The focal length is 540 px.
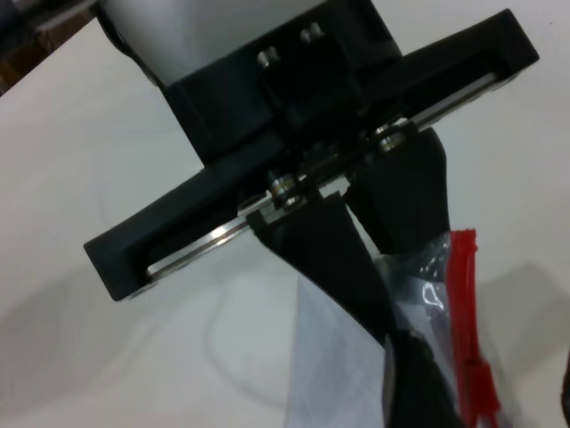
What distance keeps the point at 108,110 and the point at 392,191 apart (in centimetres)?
46.3

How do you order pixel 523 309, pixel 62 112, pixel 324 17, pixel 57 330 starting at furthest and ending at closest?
pixel 62 112, pixel 57 330, pixel 523 309, pixel 324 17

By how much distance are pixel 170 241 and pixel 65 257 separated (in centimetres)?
35.9

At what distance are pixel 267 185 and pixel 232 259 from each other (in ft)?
0.863

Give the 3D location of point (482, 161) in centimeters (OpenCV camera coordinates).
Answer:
(13.7, -3.8, 37.0)

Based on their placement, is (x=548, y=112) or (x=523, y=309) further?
(x=548, y=112)

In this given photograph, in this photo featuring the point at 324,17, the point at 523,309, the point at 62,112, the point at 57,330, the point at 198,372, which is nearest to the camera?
the point at 324,17

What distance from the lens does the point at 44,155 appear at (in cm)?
55.9

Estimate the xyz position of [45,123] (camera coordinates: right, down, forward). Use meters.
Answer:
(-0.252, -0.102, 0.587)

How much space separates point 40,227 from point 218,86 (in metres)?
0.423

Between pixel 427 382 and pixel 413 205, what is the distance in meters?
0.070

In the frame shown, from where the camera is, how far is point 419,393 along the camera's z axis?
0.316ft

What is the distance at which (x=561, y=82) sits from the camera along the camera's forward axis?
1.243 feet

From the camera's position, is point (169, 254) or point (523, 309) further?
point (523, 309)

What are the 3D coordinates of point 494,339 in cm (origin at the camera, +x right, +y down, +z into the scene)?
(12.1, 6.8, 30.9)

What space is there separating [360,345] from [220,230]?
210 millimetres

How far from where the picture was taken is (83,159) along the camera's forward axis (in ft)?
1.746

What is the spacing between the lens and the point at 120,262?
0.144 m

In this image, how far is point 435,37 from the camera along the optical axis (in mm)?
446

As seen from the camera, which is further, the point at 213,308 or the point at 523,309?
the point at 213,308

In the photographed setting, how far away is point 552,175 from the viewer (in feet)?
1.137

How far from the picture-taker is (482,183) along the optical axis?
0.361 m

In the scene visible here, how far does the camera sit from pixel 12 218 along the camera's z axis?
0.526 metres
